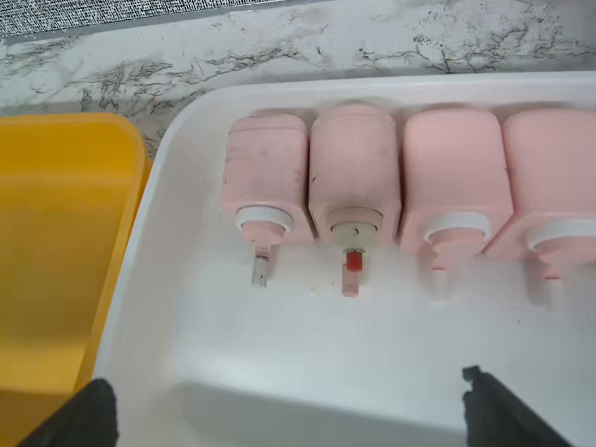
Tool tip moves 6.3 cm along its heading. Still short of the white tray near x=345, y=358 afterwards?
Yes.

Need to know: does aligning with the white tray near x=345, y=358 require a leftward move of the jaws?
No.

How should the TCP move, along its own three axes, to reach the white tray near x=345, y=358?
Right: 3.7 cm; down: 11.4 cm; forward: 11.2 cm.

